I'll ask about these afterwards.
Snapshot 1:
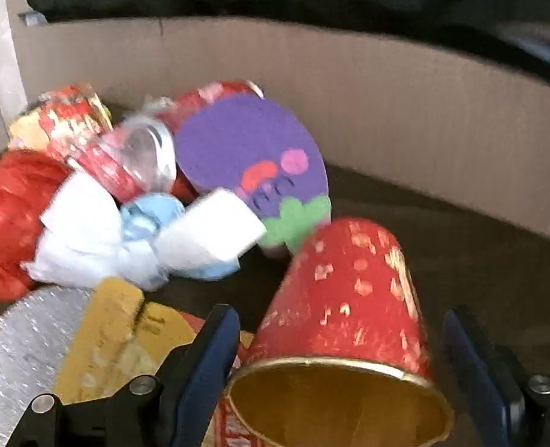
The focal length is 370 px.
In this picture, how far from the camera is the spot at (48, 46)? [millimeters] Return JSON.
{"answer_mm": 439}
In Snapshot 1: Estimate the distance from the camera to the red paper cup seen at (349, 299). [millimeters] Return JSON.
{"answer_mm": 108}
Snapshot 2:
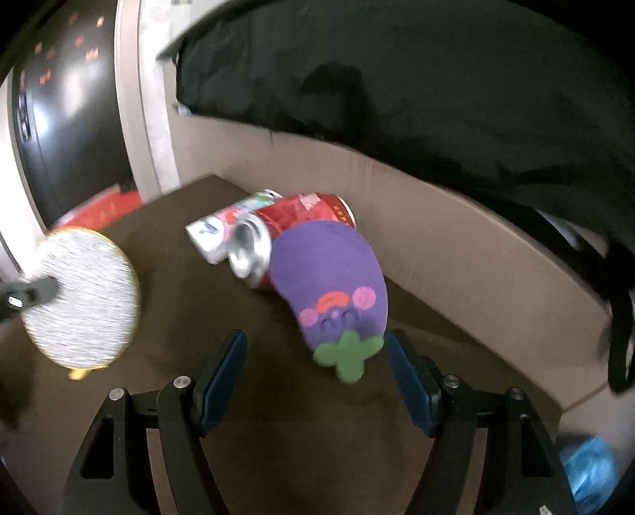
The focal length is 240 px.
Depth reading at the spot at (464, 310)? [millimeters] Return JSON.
{"answer_mm": 184}
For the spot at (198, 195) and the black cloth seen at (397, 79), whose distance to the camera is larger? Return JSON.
{"answer": "spot at (198, 195)"}
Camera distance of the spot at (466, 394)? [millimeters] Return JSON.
{"answer_mm": 61}
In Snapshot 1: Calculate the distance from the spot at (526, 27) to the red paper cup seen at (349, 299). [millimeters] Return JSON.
{"answer_mm": 173}
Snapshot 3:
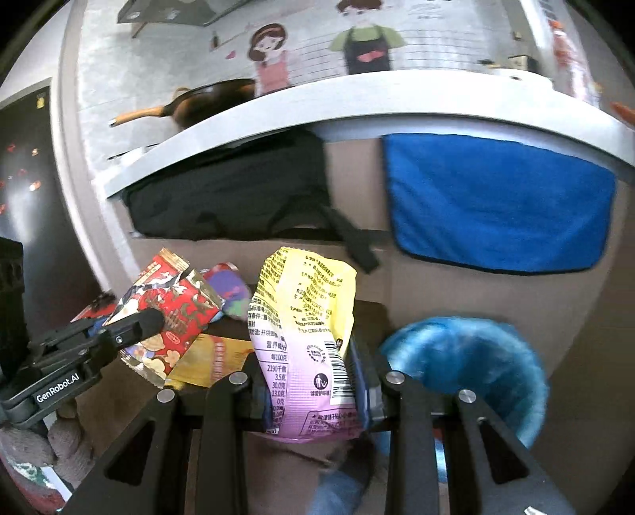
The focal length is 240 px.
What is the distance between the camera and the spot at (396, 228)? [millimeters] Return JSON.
{"answer_mm": 304}
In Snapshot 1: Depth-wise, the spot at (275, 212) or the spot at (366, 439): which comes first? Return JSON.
{"answer": "spot at (366, 439)"}
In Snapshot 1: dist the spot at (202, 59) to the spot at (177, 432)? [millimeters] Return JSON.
{"answer_mm": 292}
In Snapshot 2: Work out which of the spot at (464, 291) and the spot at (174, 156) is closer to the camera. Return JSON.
{"answer": "spot at (464, 291)"}
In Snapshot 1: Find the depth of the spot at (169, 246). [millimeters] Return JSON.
{"answer_mm": 173}
